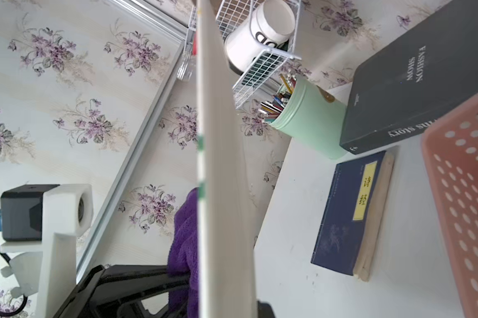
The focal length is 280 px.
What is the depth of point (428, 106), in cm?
37.0
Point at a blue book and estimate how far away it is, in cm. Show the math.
Pixel: (350, 214)
Opposite edges: (339, 272), (366, 156)
Size in the image = sqrt((366 - 339)^2 + (272 - 156)^2) = 119 px
Actual size ≈ 18.6 cm
Depth = focal length * actual size / size in the image = 280 * 18.6 / 119 = 43.8 cm
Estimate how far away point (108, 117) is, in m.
0.731
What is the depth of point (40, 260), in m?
0.184
